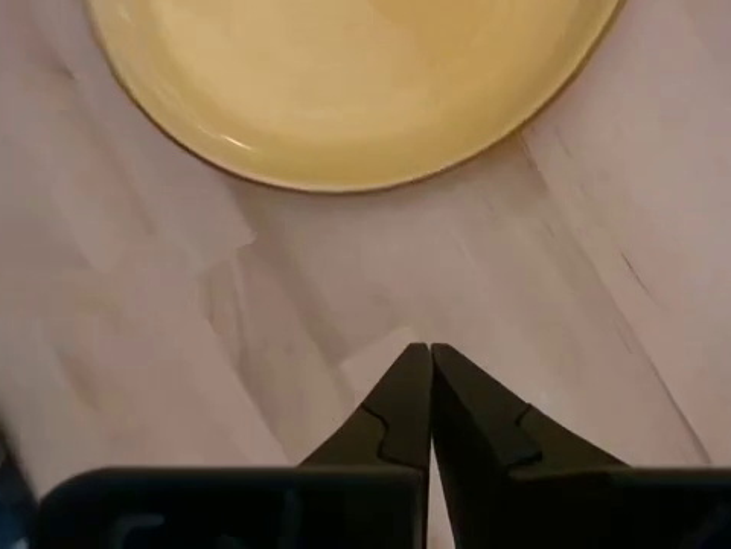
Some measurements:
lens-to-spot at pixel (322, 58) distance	0.244 metres
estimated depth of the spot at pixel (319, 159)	0.234 metres
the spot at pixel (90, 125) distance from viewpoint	0.278 metres
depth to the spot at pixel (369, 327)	0.251 metres
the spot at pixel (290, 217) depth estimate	0.258 metres
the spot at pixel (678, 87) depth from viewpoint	0.218 metres
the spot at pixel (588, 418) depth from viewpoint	0.232 metres
